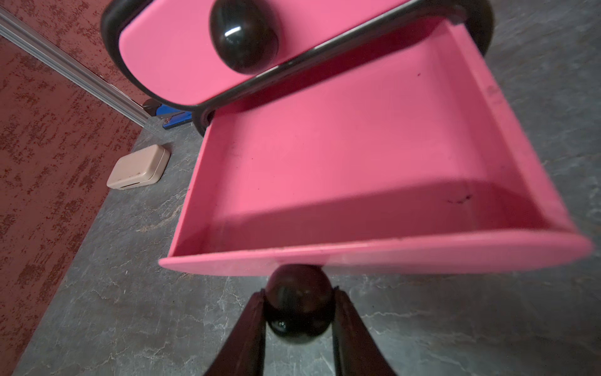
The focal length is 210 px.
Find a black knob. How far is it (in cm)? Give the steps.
Position in the image: (243, 24)
Endpoints: (211, 37), (277, 37)
Size in the image = 277 - 211 = 66 px
True size ~ 2.8 cm
Depth = focal length * true size / size in the image = 210 * 2.8 / 66 = 8.9 cm
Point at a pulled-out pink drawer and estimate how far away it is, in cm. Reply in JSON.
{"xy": [382, 170], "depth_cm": 11.9}
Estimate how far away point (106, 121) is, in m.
0.570
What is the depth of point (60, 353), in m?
0.328
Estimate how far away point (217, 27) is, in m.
0.087
